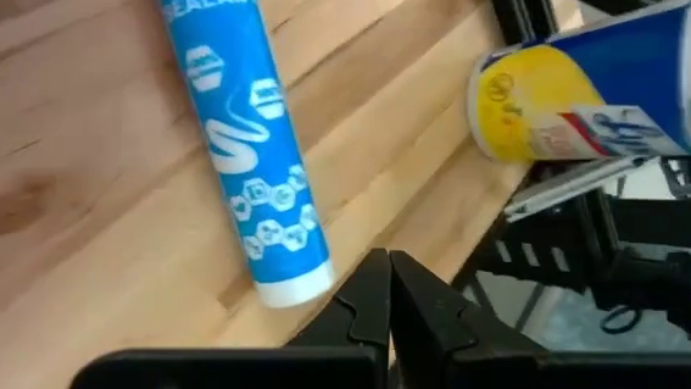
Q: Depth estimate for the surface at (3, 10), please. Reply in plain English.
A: The surface at (3, 10) has a depth from the camera of 17.9 cm.
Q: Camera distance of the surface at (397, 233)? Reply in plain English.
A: The surface at (397, 233) appears at a camera distance of 32.8 cm.
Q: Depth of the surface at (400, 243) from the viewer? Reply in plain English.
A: Looking through the camera, the surface at (400, 243) is about 32.9 cm away.
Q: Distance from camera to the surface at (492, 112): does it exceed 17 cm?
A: yes
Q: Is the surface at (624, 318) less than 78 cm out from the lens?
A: yes
